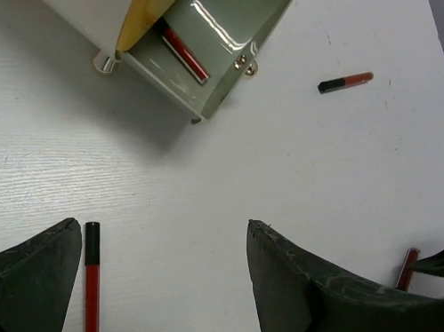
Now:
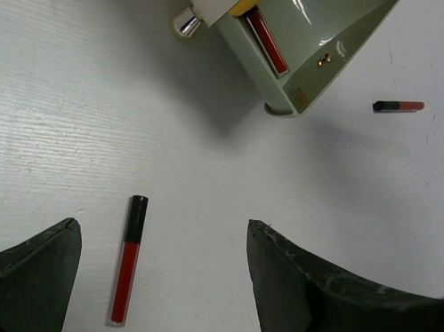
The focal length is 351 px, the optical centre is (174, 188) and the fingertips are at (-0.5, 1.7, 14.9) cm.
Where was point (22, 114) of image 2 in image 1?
out of view
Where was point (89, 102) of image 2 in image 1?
[31, 150]
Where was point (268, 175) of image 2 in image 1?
[218, 176]
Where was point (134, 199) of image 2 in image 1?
[87, 226]
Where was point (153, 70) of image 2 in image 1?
[85, 108]
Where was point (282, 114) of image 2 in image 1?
[196, 122]
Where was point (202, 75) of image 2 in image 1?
[132, 101]
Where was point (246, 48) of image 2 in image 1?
[146, 75]
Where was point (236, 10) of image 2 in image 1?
[121, 45]
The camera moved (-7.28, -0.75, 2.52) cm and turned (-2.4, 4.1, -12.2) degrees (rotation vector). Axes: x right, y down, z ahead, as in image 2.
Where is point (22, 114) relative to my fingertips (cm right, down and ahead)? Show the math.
Match in image 1: out of view, so can't triangulate
Estimated depth: about 25.5 cm
Right of the camera: about -11.2 cm
Down from the camera: about -5.4 cm
From the fingertips = (right, down, depth) - fingertips = (-11.2, -5.4, 25.5) - (-0.5, 1.7, 14.9) = (-10.7, -7.1, 10.6) cm
Would the fingertips close on that exact spot? no
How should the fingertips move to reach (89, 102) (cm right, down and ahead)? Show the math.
Match in image 1: (31, 150)
Lens distortion: small
With the camera's turn undone = (31, 150) rotated by (2.4, -4.1, 12.2) degrees = (13, 100)
Disparity in x = 13 - 89 = -76 px
Pixels from centre = 13 - 174 = -161 px
Depth = (focal length * move right - pixels from centre * move ahead) / disparity = (351 * (-7.28) - (-161) * 2.52) / (-76) = (-2555.28 - (-405.72)) / (-76) = -2149.56 / (-76) = 28.3 cm
Right of the camera = (x - centre x) * depth / focal length = (89 - 174) * 28.3 / 351 = -6.9 cm
Down from the camera = (y - centre y) * depth / focal length = (102 - 188) * 28.3 / 351 = -6.9 cm
From the fingertips = (right, down, depth) - fingertips = (-6.9, -6.9, 28.3) - (-0.5, 1.7, 14.9) = (-6.4, -8.6, 13.4) cm
Would the fingertips close on that exact spot? no
